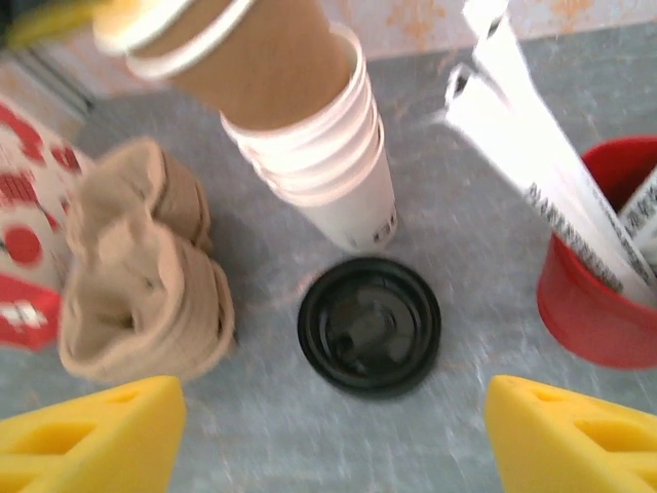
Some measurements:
Q1. With depth measured from the camera, does `depth(the brown carrier) < depth(the red sachet cup)` hold?
A1. no

Q2. If the camera were centred on the red sachet cup and should pan to centre the black lid, which pan direction would be an error, right or left?
A2. right

Q3. To move the view from the brown carrier over to the black lid, should the frame pan left or right?
A3. right

Q4. Cutting a strip off one side of this photo to lose the red sachet cup but keep the brown carrier, which side should I cut, left or right?
A4. right

Q5. Judging sizes from this photo as if everything were the same distance away, would you overestimate or underestimate the size of the brown carrier relative to the red sachet cup?
A5. underestimate

